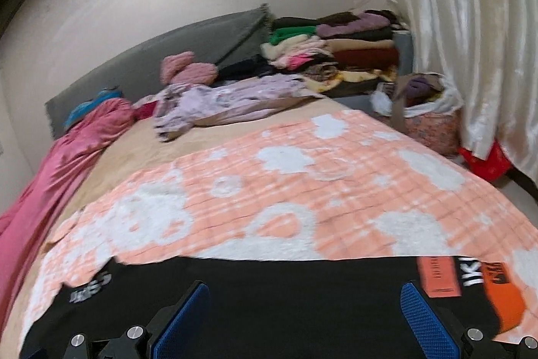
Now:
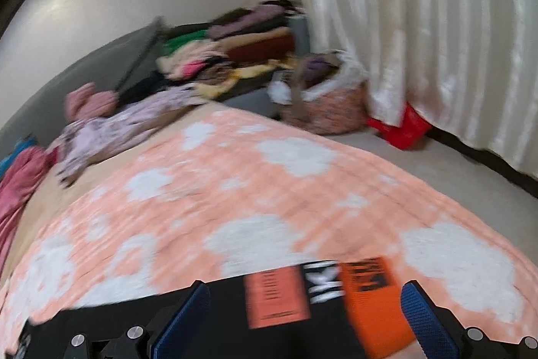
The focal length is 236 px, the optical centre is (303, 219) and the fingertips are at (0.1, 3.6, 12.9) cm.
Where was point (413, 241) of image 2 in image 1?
[519, 258]
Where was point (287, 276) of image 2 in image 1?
[447, 263]
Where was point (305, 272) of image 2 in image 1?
[459, 262]
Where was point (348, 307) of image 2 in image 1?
[486, 292]
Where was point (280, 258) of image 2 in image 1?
[438, 249]
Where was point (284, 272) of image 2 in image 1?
[444, 259]
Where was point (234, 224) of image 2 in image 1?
[397, 215]
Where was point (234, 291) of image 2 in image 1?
[409, 267]
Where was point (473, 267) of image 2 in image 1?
out of view
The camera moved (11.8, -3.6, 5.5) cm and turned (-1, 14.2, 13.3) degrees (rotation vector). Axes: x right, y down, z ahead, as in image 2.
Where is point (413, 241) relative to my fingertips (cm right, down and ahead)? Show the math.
Match in image 1: (519, 258)
Lens distortion: too large to triangulate
Depth ≈ 21.4 cm
Right of the camera ≈ 10.8 cm
Down from the camera ≈ 2.1 cm
Offset = (right, down, depth) − fingertips = (10.8, 2.1, 21.4) − (0.1, 3.6, 12.9) = (10.7, -1.5, 8.5) cm
Between the fingers? no
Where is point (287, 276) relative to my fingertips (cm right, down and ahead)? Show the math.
Match in image 1: (447, 263)
Lens distortion: too large to triangulate
Depth ≈ 19.7 cm
Right of the camera = (x − centre x) × depth ÷ focal length = (287 − 303) × 19.7 ÷ 236 = -1.3 cm
Down from the camera = (y − centre y) × depth ÷ focal length = (276 − 219) × 19.7 ÷ 236 = 4.8 cm
Offset = (right, down, depth) − fingertips = (-1.3, 4.8, 19.7) − (0.1, 3.6, 12.9) = (-1.4, 1.2, 6.8) cm
Between the fingers? no
